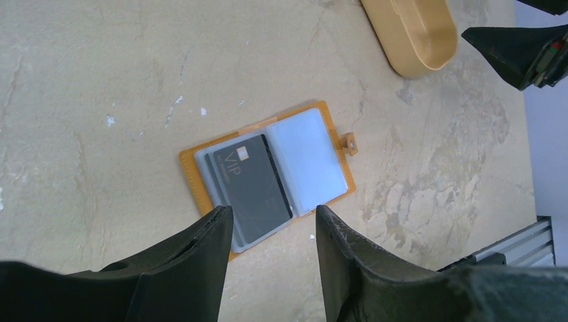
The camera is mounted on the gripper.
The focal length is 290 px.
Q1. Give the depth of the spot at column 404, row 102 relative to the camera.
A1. Roughly 38 cm.

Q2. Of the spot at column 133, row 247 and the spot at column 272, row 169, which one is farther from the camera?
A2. the spot at column 272, row 169

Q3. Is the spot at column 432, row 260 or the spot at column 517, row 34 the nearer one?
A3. The spot at column 517, row 34, I think.

